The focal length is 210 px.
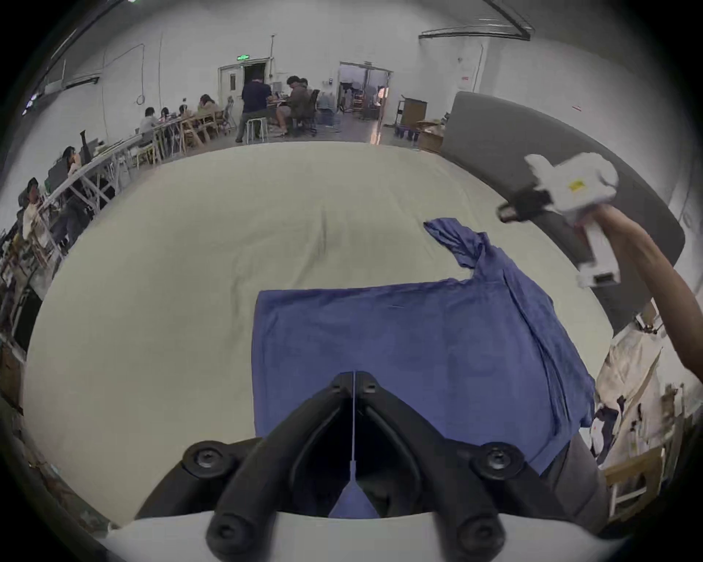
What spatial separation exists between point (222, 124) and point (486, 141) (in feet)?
18.64

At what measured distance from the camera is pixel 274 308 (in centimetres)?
27.8

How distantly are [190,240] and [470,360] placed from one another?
1.845 feet

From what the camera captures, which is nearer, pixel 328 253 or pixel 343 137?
pixel 328 253

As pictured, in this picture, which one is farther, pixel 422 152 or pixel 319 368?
pixel 422 152

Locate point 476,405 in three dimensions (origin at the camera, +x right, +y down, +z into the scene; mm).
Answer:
(160, 159, 207)

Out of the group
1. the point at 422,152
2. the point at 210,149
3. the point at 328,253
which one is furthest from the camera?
the point at 210,149

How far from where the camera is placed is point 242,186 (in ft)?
1.75

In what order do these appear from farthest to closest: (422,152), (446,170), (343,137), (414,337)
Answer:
(343,137)
(422,152)
(446,170)
(414,337)

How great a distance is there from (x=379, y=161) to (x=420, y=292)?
2.435ft

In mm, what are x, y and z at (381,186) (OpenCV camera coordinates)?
(94, -299, 609)

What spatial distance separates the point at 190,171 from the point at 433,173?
3.580ft

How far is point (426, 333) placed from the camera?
0.28 meters

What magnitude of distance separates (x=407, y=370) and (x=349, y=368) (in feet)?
0.24

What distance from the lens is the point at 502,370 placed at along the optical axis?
240 mm

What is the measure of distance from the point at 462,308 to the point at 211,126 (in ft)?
18.71

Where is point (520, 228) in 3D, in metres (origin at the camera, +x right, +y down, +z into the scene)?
(0.641, -0.203, 0.608)

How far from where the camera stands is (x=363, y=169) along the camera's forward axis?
2.325 feet

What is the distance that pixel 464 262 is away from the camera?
397mm

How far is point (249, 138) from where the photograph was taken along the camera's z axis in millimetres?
2905

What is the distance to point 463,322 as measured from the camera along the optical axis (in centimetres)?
29.3

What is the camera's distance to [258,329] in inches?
10.02

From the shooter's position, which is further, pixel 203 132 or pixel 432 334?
pixel 203 132
